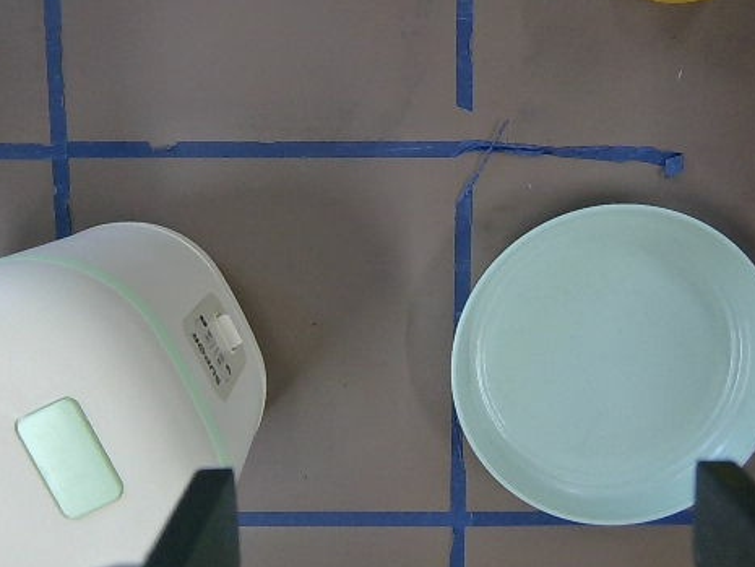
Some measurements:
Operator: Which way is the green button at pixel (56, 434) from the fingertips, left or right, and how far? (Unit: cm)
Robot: 14.4 to the left
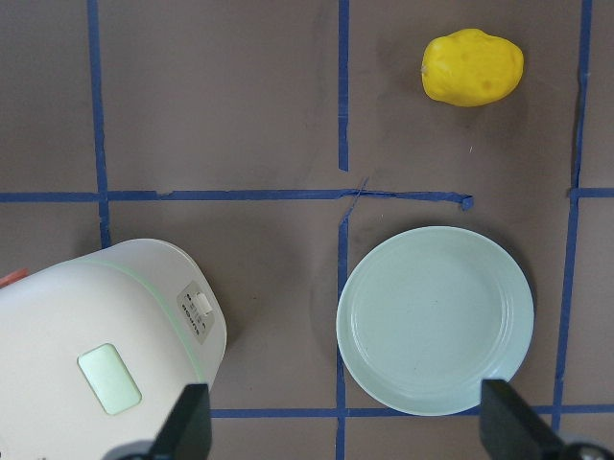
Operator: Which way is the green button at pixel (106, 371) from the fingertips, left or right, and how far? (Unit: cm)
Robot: 14.2 to the left
